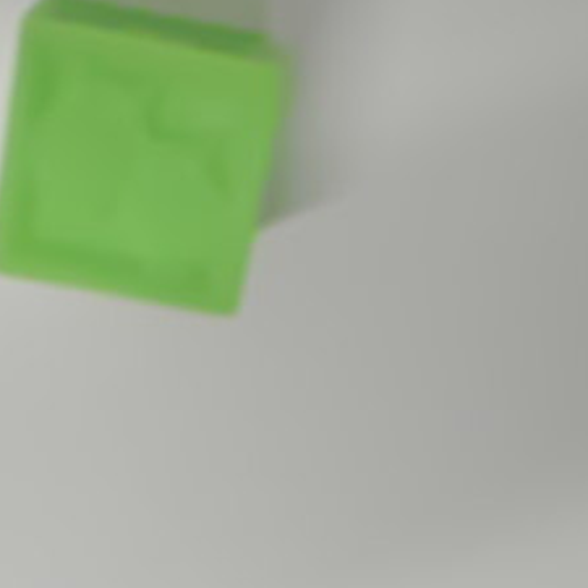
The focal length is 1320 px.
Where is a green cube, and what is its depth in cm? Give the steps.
Position in the image: (145, 116)
Opposite edges: (9, 127), (268, 177)
Size in pixels = sqrt((268 - 9)^2 + (177 - 127)^2) = 264 px
Real size: about 5.4 cm
Depth = focal length * real size / size in pixels = 1320 * 5.4 / 264 = 27.0 cm
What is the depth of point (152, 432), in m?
0.343
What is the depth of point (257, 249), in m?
0.328
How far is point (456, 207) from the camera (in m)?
0.325
